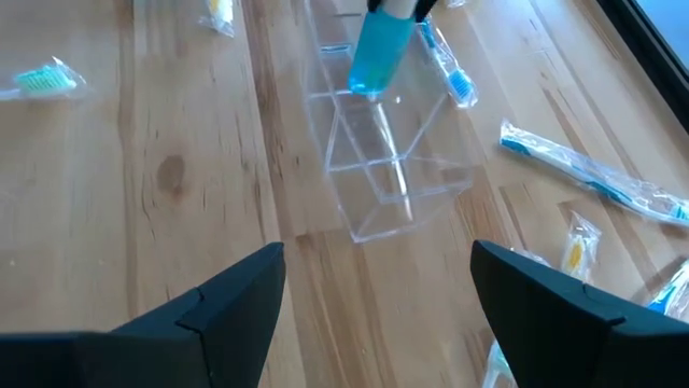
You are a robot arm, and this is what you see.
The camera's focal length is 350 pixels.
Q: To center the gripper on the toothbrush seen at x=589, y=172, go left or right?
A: right
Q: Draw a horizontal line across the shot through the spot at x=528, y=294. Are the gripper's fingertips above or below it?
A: above
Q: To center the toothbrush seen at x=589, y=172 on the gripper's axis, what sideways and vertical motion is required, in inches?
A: right by 7.4 inches, down by 1.1 inches
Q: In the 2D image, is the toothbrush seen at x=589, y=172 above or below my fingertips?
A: above
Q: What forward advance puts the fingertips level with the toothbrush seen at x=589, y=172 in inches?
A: 7.1 inches
